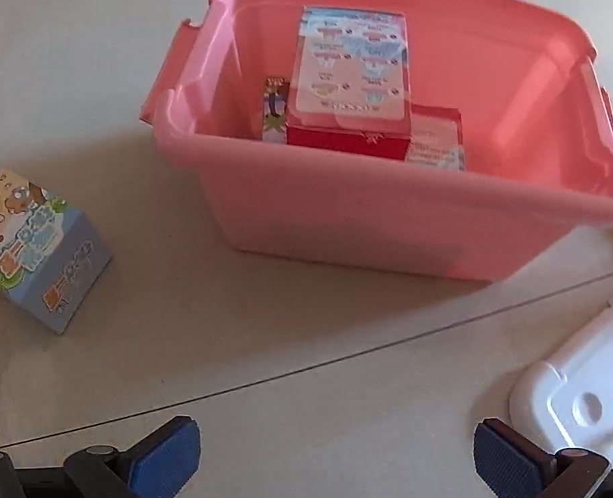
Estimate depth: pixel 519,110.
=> 39.8 centimeters
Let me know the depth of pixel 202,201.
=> 41.8 centimeters
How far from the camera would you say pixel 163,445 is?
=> 11.6 centimeters
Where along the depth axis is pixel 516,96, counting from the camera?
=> 39.3 centimeters
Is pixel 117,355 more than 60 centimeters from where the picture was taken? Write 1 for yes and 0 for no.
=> 0
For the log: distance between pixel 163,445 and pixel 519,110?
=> 39.7 centimeters
